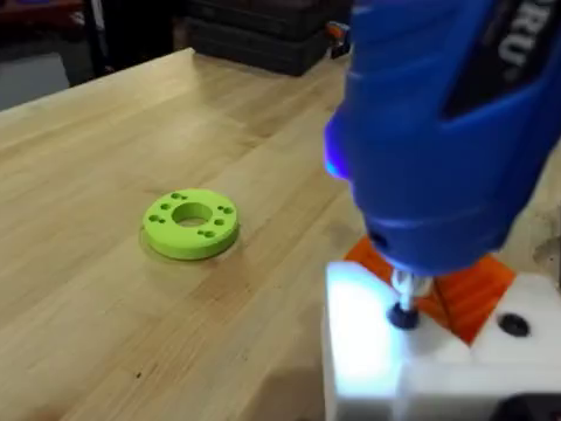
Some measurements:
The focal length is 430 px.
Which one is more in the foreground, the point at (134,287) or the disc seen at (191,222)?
the point at (134,287)

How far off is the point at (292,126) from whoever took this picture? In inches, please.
24.8 inches

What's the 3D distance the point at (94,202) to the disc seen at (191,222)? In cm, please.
10.6 centimeters

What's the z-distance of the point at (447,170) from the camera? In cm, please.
9.4 centimeters

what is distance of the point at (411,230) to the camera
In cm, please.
11.1 centimeters

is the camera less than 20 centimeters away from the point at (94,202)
no

